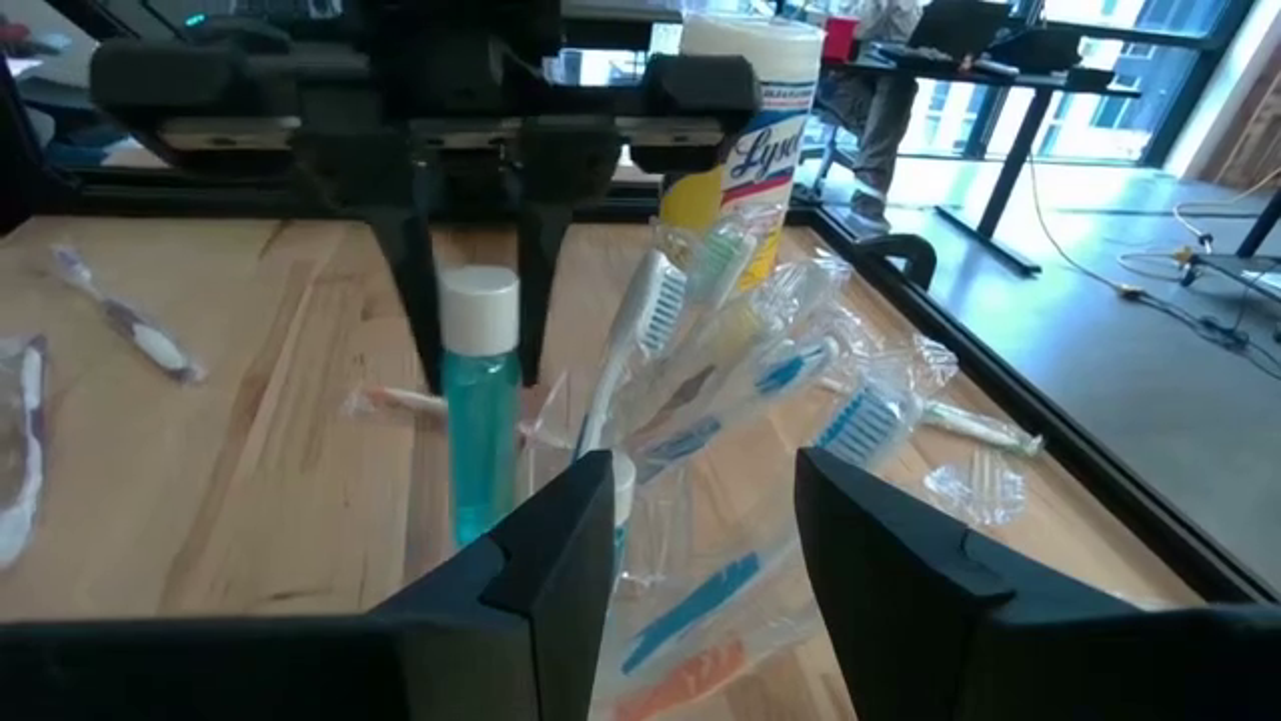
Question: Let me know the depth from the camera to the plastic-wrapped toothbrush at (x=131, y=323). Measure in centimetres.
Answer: 42.1 cm

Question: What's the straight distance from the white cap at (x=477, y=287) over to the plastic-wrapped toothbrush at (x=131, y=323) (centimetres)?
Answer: 38.0 cm

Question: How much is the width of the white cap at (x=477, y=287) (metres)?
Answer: 0.022 m

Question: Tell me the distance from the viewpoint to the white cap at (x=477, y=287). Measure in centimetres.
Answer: 18.1 cm

